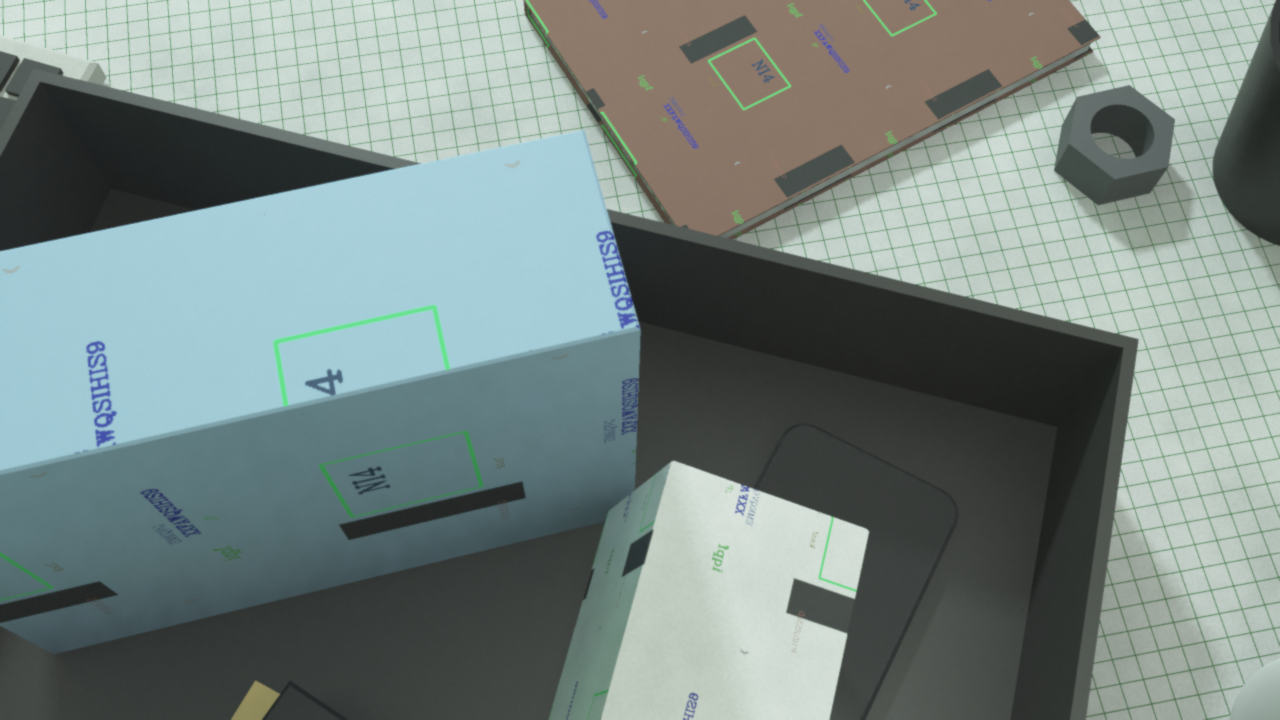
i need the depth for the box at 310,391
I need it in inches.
13.2 inches
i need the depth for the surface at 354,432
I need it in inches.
14.1 inches
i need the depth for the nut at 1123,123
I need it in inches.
21.6 inches
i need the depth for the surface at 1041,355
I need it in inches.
18.0 inches
